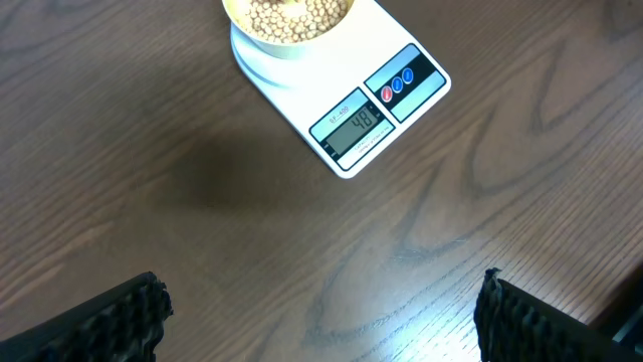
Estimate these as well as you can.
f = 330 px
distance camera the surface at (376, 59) 12.8 inches.
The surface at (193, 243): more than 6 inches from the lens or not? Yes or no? Yes.
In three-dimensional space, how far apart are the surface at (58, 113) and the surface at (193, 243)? 8.2 inches.
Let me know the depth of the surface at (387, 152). 13.0 inches.
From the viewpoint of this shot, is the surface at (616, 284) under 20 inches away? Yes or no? Yes.
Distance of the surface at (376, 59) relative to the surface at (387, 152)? 3.7 inches.
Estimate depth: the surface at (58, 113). 13.6 inches.
